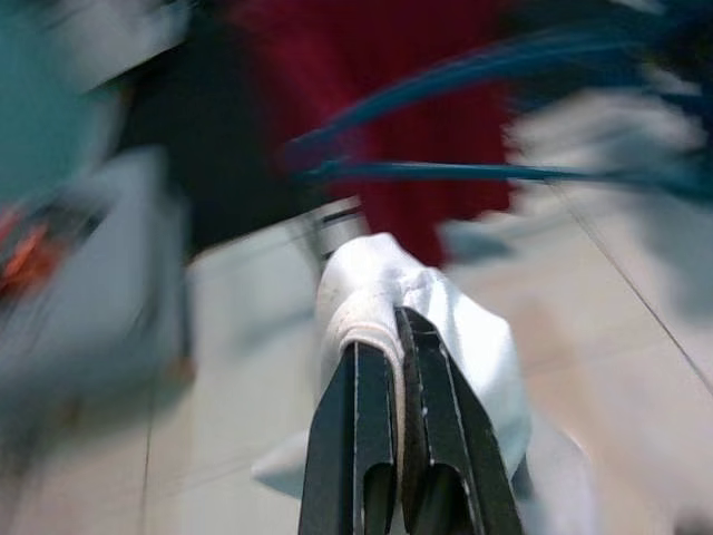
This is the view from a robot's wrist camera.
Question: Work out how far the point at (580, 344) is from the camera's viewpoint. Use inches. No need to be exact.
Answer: 32 inches

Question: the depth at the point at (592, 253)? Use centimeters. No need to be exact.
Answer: 90 centimeters

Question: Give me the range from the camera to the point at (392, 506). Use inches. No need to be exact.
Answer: 3 inches

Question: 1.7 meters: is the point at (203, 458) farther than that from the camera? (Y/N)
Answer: N

